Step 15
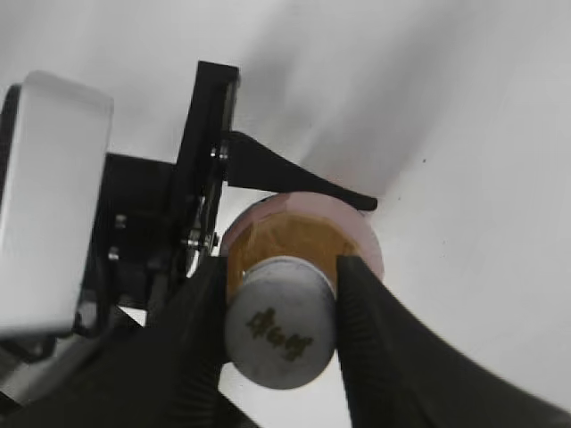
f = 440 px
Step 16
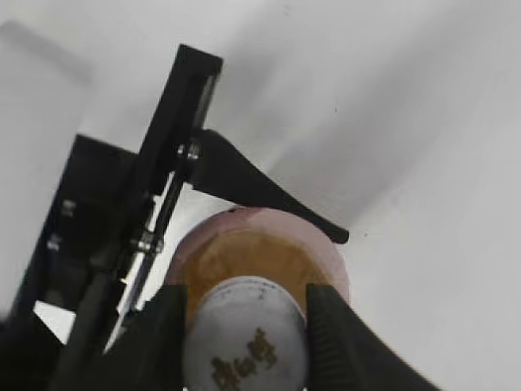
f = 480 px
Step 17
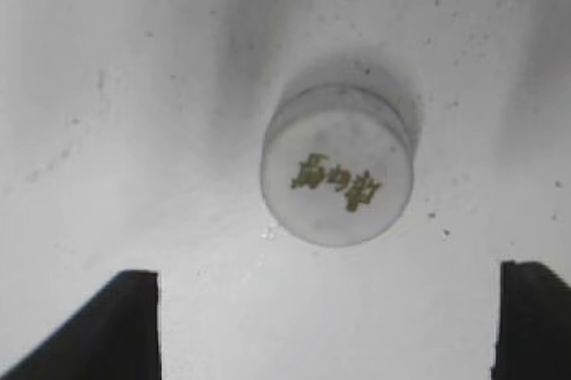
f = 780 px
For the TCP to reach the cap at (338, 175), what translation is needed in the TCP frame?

Right by 0.2 cm, up by 0.9 cm and forward by 3.5 cm.

